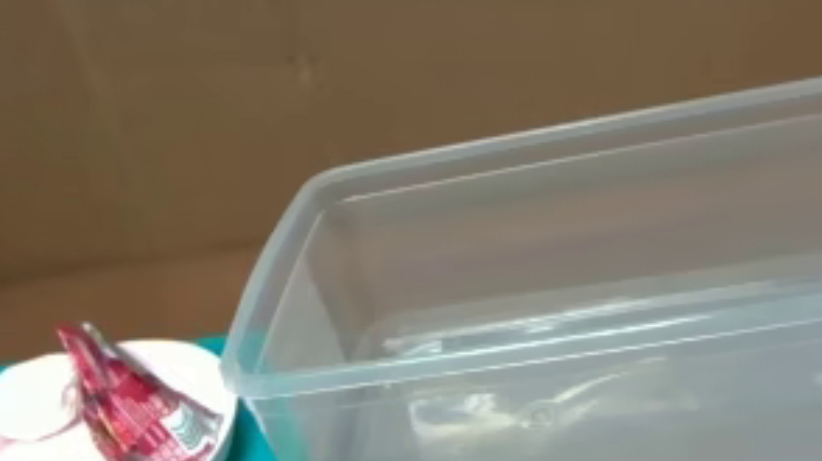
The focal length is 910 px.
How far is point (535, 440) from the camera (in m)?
0.311
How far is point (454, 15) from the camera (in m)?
0.575
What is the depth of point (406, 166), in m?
0.439
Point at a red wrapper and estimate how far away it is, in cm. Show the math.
Location: (155, 428)
Endpoints: (97, 445), (149, 371)
Apparent size = sqrt((149 - 97)**2 + (445 - 371)**2) = 90 px
Actual size ~ 4.3 cm
Depth = focal length * actual size / apparent size = 910 * 4.3 / 90 = 43.5 cm
